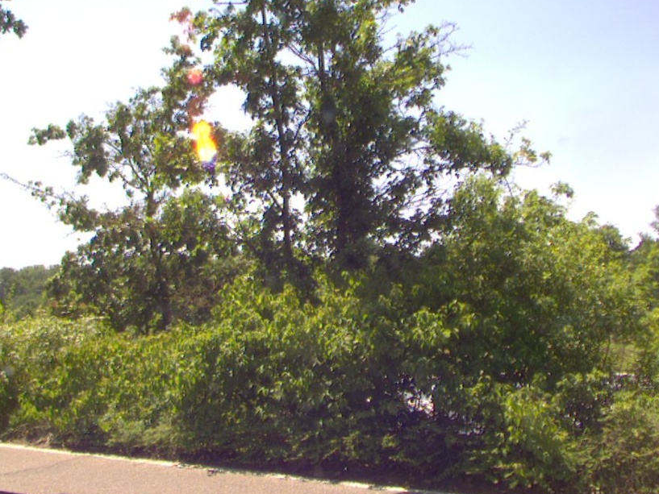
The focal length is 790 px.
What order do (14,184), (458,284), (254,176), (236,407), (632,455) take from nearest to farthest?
(632,455) < (458,284) < (236,407) < (254,176) < (14,184)

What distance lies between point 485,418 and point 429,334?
763mm

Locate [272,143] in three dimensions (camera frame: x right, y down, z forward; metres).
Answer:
(-0.67, -1.12, 9.14)

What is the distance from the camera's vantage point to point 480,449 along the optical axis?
5.99 m

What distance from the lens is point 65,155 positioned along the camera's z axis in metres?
16.0

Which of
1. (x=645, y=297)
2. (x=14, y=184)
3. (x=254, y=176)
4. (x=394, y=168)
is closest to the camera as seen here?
(x=645, y=297)

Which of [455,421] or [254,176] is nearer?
[455,421]

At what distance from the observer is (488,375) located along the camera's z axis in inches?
249

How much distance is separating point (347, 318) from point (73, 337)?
3.94 meters

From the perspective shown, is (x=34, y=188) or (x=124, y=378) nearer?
(x=124, y=378)

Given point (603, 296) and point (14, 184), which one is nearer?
point (603, 296)

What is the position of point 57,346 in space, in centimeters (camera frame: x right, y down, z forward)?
(-321, 112, 905)

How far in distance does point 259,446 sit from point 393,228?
348 cm

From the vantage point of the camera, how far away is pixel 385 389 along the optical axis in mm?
6698

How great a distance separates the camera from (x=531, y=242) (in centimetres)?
736

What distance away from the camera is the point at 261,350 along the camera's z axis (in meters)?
7.43

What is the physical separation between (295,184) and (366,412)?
9.27 feet

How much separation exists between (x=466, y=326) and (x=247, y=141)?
359cm

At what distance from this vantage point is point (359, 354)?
660cm

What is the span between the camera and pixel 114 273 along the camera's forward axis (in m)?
15.0

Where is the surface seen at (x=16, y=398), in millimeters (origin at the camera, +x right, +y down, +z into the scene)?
(-3605, 1665, 8717)

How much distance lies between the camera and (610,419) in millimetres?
6449

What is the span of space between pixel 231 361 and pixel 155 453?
1.21m
